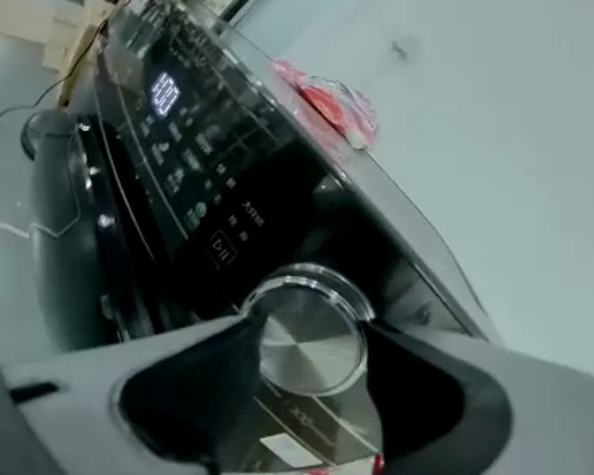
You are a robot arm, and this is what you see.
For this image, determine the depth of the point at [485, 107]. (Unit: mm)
588 mm.
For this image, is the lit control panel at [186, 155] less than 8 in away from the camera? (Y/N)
Y.
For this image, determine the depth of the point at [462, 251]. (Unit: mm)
708 mm.
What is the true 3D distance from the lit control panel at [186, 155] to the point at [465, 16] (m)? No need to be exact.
1.05 m.
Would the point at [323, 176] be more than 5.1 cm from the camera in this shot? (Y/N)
Y.
